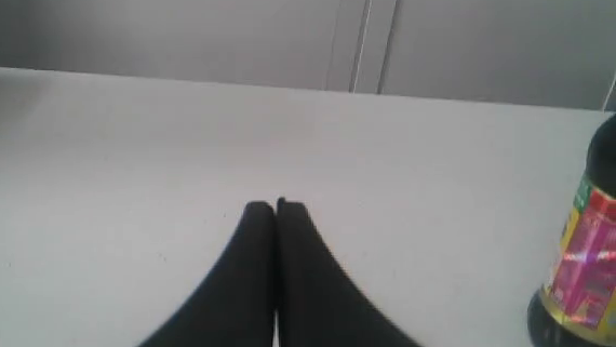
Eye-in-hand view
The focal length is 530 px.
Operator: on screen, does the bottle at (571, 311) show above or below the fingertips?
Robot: below
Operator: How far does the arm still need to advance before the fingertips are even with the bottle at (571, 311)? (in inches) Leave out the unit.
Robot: 6.7
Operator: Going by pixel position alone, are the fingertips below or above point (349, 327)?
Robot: above
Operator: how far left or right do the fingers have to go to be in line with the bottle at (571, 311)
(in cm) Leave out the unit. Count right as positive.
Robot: +19.0
